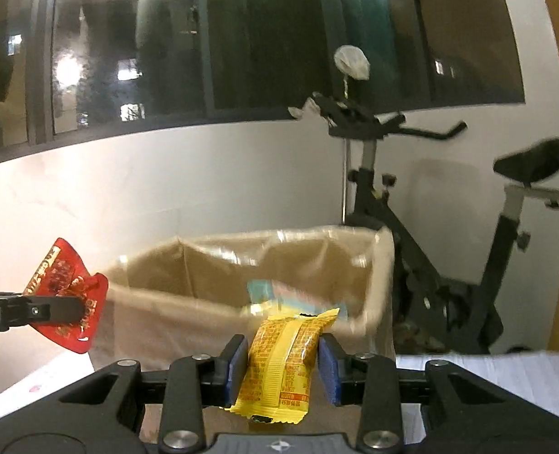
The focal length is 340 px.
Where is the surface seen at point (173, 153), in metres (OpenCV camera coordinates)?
(-0.392, -0.277, 1.199)

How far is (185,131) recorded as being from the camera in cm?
121.8

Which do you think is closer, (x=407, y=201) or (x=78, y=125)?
(x=78, y=125)

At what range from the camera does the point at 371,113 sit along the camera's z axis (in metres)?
1.24

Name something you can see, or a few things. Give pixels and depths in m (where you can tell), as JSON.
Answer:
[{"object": "thin plastic liner", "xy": [311, 251], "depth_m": 0.385}, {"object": "yellow snack pack", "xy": [286, 366], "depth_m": 0.123}, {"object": "dark window", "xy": [146, 39]}]

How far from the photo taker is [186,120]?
131.7cm

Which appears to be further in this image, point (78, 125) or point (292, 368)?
point (78, 125)

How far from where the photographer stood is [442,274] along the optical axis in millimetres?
1248

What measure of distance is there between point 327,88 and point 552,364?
5.202 ft

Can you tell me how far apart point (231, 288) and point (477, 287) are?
32.11 inches

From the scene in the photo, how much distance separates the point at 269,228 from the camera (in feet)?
4.66

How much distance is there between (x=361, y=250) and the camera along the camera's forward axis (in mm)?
360

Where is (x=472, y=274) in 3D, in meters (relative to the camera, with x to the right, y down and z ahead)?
(0.728, 0.167, 1.120)

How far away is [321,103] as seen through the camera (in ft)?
3.93

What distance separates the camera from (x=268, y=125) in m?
1.39

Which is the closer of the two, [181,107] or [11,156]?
[11,156]

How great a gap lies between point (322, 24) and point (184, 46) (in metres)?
0.78

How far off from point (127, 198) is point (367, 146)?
869 millimetres
